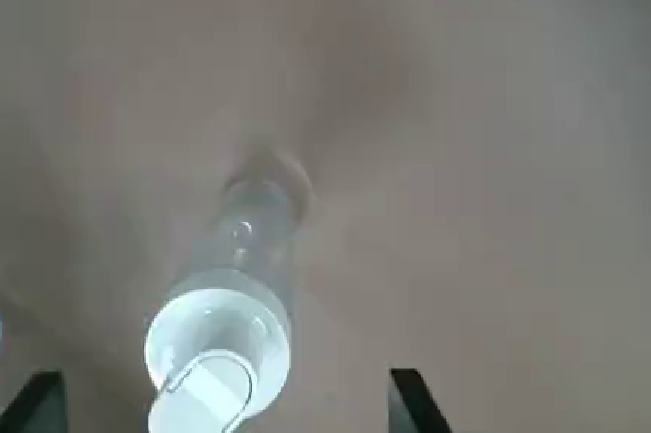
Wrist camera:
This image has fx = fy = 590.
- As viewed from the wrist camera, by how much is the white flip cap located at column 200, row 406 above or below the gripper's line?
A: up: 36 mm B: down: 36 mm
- B
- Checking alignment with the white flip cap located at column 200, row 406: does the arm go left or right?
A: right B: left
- B
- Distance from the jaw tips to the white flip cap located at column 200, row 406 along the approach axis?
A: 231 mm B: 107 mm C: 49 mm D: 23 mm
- C
